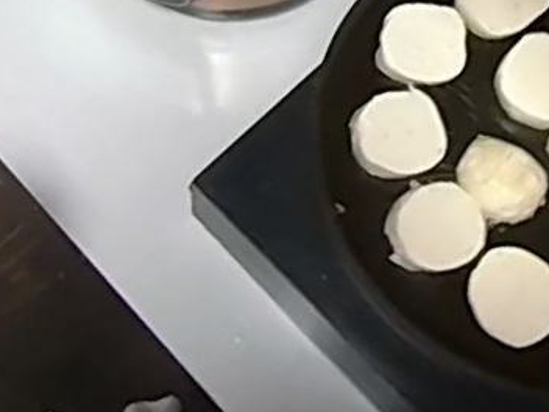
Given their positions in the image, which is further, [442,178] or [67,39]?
[67,39]

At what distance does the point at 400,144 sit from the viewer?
599 mm

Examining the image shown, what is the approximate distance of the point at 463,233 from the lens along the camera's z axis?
58.9 cm

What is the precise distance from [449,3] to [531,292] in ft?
0.703

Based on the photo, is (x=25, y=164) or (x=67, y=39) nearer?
(x=25, y=164)

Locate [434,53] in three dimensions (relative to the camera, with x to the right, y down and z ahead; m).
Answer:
(0.114, -0.109, 0.623)

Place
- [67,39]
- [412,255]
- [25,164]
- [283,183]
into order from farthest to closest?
[67,39]
[25,164]
[283,183]
[412,255]

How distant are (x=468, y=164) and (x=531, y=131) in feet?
0.184

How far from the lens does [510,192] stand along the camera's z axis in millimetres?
588

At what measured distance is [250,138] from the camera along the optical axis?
663mm

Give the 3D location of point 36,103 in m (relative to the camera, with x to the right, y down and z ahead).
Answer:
(-0.235, -0.101, 0.841)

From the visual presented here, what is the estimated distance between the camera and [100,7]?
85.4cm

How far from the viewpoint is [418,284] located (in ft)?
1.925

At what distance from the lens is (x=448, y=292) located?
583 millimetres

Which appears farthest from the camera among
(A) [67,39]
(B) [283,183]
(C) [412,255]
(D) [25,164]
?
(A) [67,39]

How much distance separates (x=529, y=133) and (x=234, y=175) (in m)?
0.214

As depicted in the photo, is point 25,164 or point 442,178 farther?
point 25,164

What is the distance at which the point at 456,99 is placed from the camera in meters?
0.622

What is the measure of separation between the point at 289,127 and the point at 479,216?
6.22 inches

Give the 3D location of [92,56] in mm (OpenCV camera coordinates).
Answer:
(-183, -150, 855)

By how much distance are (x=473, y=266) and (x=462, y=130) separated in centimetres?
9.8

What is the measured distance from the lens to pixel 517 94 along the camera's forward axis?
61.5cm

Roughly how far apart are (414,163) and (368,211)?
0.149ft
